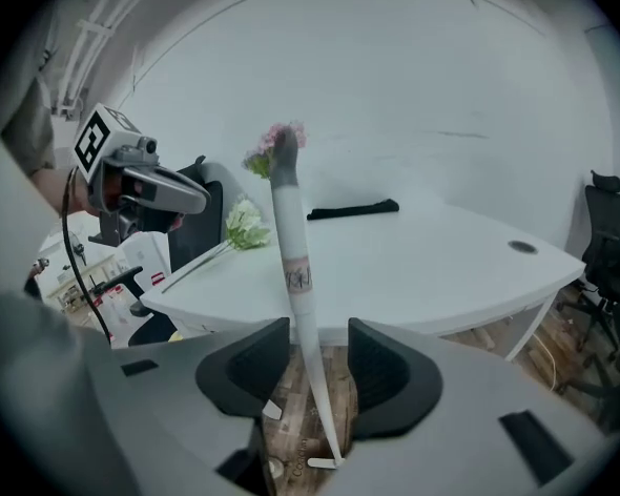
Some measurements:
Of point (x=411, y=198) and point (x=215, y=304), the one in front from the camera's view is point (x=215, y=304).
Along the camera's viewing axis, point (x=449, y=194) is 54.9 cm out.
Of the two, point (x=350, y=274) and point (x=446, y=177), the one nearest the camera is point (x=350, y=274).
Measured point to point, point (x=449, y=194) and point (x=411, y=198) are 19.3 cm apart.
The distance between the camera and point (x=319, y=103) comes out to 52.2 cm.
Point (x=367, y=128) sits 52.9 cm from the camera.
